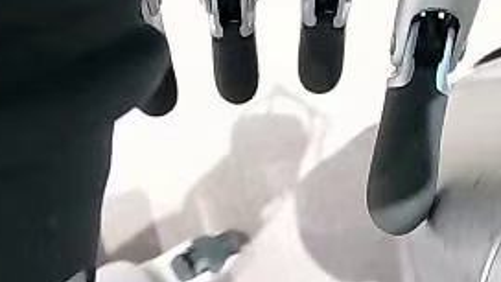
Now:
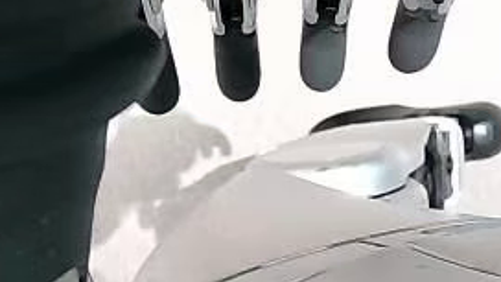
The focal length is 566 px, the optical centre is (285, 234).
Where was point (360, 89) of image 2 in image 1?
out of view
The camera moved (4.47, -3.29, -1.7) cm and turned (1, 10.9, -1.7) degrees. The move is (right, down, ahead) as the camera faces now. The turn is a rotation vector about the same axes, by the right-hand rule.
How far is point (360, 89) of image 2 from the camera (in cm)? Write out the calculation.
Same point in image 1: out of view, so can't triangulate
Depth by eye ≈ 64.4 cm
